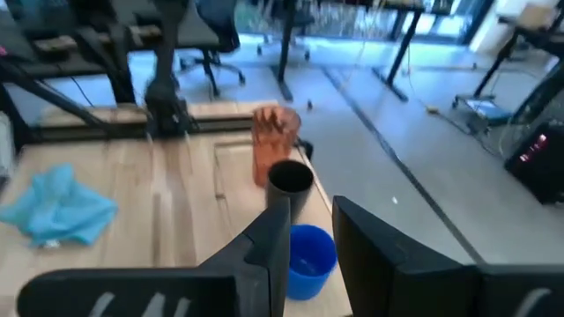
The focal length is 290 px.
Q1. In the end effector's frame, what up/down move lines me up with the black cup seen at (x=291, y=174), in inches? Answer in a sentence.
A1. The TCP, moving up or down in the gripper's frame to center on the black cup seen at (x=291, y=174), needs to go 5.5 inches down.

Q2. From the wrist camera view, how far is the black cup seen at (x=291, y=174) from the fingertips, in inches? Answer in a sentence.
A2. The black cup seen at (x=291, y=174) lies roughly 15.0 inches from the fingertips.

